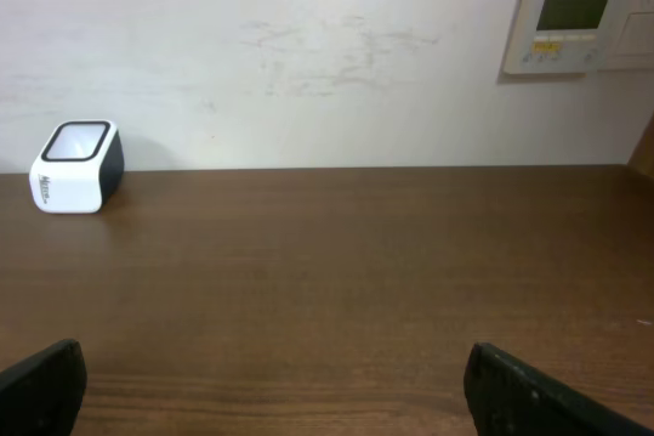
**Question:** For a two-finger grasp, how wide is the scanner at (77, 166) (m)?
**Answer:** roughly 0.116 m

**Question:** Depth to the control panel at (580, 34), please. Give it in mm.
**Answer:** roughly 539 mm

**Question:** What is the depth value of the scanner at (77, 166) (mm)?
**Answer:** roughly 486 mm

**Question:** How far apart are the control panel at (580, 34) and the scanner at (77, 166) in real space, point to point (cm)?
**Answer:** roughly 69.7 cm

